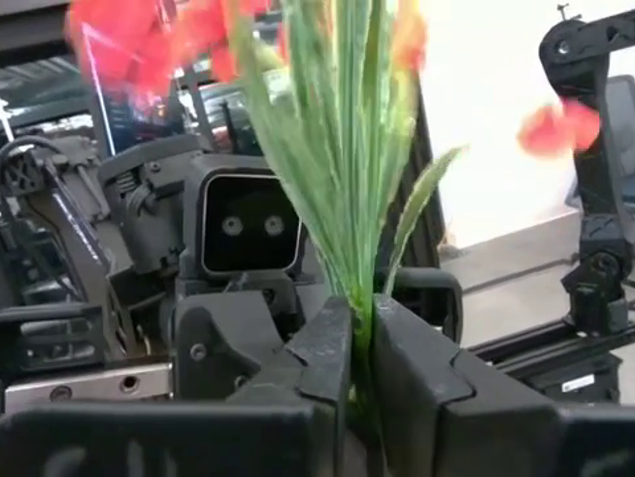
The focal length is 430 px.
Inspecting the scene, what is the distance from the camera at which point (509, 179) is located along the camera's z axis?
131.18 inches

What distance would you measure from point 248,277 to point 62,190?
0.828 ft

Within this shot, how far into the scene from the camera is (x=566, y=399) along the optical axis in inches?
21.65

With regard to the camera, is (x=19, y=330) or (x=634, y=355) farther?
(x=634, y=355)

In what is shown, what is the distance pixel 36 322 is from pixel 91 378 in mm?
25

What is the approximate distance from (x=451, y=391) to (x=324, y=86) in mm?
70

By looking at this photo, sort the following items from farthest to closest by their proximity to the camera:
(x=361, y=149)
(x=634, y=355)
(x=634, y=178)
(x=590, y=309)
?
(x=634, y=178) > (x=634, y=355) > (x=590, y=309) > (x=361, y=149)

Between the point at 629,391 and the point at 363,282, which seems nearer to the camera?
the point at 363,282

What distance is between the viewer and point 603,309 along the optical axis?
0.56 meters

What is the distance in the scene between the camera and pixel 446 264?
3164 millimetres

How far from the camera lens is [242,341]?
13.5 centimetres

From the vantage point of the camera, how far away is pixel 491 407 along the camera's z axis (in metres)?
0.05

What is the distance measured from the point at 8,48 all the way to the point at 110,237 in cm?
311.1

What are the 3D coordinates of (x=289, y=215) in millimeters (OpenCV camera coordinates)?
(-12, -10, 184)

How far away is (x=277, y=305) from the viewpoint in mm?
173

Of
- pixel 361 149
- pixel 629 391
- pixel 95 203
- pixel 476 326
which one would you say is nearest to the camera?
pixel 361 149

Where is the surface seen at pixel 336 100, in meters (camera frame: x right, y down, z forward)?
(0.004, -0.032, 0.099)

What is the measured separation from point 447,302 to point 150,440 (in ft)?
0.59

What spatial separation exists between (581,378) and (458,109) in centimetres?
300.6

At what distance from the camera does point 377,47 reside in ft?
0.32

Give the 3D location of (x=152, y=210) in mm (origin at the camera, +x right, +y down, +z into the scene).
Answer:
(-87, -15, 224)

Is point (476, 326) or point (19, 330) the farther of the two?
point (476, 326)

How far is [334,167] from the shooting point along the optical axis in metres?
0.10
